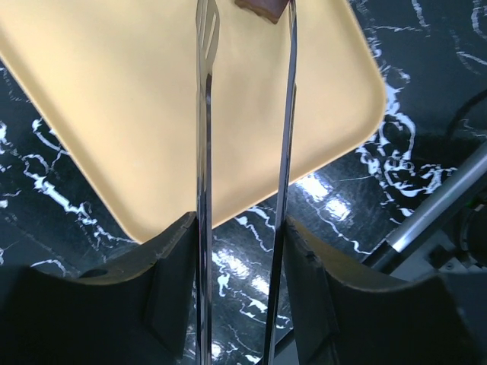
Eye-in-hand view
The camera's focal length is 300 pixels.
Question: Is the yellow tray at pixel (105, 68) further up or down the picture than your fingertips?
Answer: up

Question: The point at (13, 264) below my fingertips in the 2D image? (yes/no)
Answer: yes

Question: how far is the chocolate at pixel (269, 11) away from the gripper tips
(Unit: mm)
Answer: 146 mm

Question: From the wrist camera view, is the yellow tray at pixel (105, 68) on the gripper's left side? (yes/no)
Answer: yes

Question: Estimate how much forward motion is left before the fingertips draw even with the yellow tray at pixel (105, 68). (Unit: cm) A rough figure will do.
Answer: 12 cm

